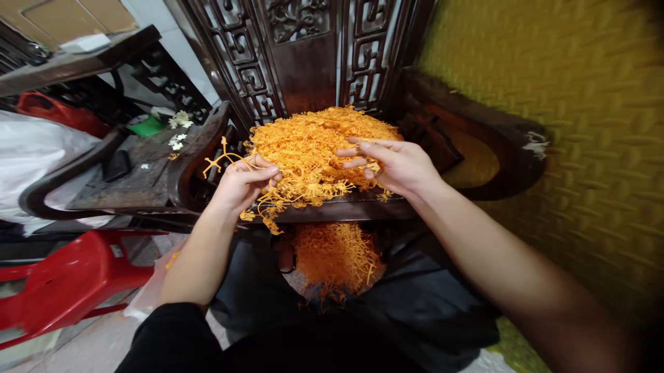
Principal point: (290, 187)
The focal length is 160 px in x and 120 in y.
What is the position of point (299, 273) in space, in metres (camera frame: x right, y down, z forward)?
(0.037, 0.493, 0.697)

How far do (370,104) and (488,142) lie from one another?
40.6 centimetres

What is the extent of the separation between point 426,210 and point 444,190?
45 mm

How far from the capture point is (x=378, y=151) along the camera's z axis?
0.23 meters

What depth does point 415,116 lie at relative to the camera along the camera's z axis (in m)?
0.45

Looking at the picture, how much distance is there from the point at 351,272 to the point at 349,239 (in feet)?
0.40

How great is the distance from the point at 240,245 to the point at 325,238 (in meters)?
0.29

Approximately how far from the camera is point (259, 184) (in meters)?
0.29

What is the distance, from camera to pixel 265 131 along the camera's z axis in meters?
0.49

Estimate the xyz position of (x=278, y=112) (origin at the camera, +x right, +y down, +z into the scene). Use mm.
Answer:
(-42, -360, 594)

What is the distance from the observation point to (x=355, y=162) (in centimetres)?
24.4

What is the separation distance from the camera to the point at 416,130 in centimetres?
45.1

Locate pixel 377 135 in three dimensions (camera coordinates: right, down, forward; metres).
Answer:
(0.238, -0.183, 0.443)

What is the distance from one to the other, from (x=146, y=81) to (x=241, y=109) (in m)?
0.27

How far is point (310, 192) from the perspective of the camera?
0.24 m

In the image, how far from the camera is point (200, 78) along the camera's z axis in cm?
59.0

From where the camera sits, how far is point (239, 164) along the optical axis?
24.6 cm

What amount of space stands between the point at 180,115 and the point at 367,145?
0.67 meters
